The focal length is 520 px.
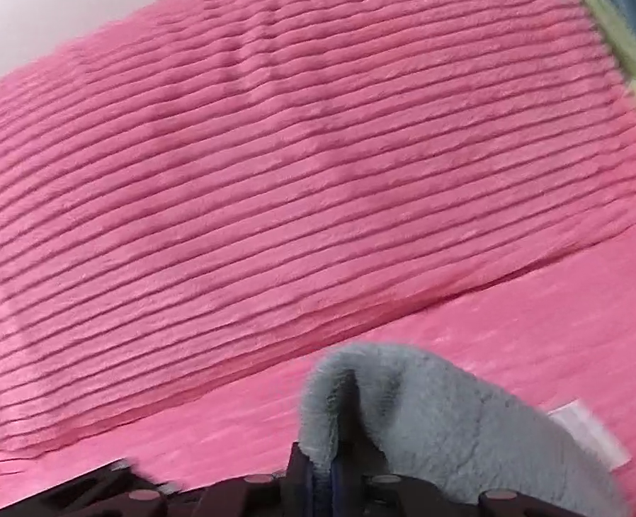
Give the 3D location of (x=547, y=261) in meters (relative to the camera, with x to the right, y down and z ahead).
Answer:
(0.219, -0.002, 0.475)

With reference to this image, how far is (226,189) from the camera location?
0.489 meters

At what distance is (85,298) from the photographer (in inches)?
19.04

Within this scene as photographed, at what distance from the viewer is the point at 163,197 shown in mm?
486

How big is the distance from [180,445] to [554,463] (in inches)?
14.35

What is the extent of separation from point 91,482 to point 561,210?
468 mm

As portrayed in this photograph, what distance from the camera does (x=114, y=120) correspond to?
0.491 m

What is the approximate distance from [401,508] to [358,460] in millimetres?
25

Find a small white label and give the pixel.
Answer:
[588, 428]

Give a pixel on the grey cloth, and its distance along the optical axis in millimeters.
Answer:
(452,433), 110 millimeters

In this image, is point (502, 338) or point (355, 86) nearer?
point (502, 338)

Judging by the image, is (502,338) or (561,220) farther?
(561,220)

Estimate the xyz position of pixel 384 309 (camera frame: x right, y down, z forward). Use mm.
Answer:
(61, 46, 483)

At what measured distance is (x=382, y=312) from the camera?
48.4 centimetres

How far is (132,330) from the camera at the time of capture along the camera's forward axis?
1.596 ft

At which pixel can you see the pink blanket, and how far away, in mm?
(268,157), 490 mm

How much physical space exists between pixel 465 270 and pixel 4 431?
52.5 cm

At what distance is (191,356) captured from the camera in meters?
0.487

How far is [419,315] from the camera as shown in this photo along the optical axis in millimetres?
477

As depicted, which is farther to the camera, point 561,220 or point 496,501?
point 561,220
